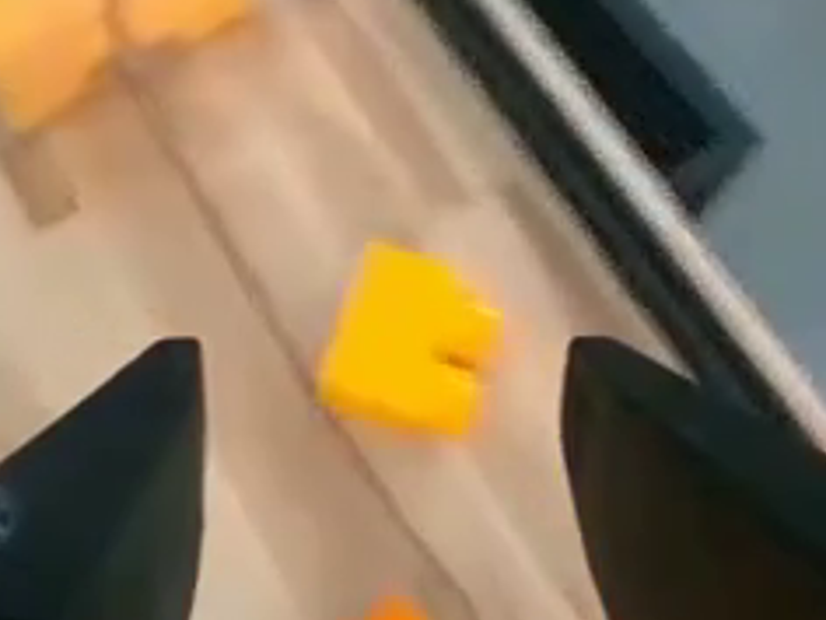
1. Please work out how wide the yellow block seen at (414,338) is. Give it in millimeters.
59 millimeters.
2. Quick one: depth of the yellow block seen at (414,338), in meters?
0.440 meters.
